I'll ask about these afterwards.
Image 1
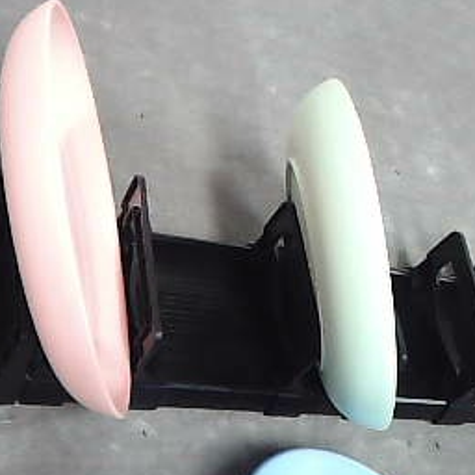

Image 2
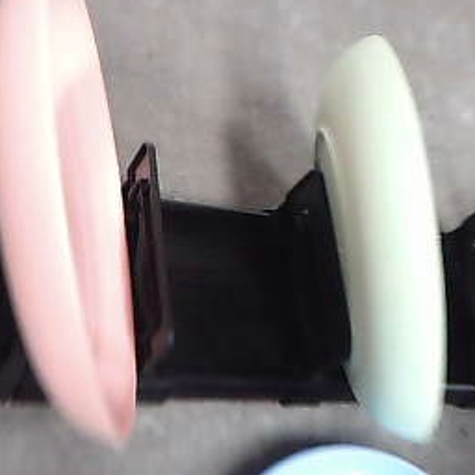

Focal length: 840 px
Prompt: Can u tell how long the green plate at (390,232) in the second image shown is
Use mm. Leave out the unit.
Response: 180

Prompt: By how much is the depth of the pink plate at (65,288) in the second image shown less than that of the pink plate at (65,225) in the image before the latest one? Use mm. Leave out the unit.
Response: 54

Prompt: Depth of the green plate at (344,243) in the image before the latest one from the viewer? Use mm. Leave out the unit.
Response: 389

